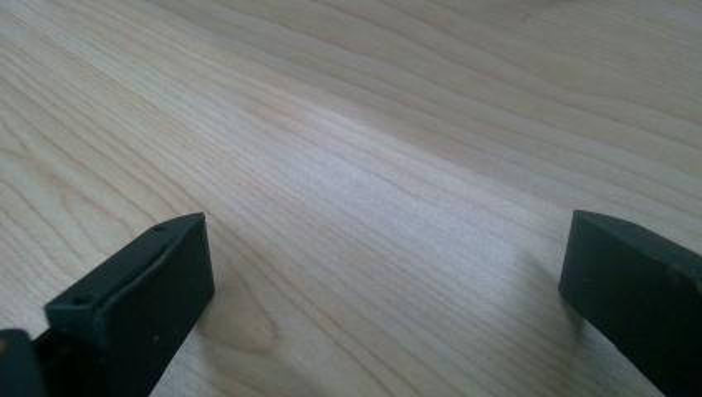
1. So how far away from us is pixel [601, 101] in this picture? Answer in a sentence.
Pixel [601, 101] appears at a camera distance of 0.169 m.
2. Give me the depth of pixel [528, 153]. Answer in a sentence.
Pixel [528, 153] lies at roughly 0.156 m from the camera.
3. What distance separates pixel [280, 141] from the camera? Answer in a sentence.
From where the picture was taken, pixel [280, 141] is about 0.157 m away.
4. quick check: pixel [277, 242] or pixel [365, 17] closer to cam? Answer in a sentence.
Depth-wise, of pixel [277, 242] and pixel [365, 17], the nearer is pixel [277, 242].
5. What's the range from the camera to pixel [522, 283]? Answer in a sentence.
The z-distance from the camera to pixel [522, 283] is 0.131 m.
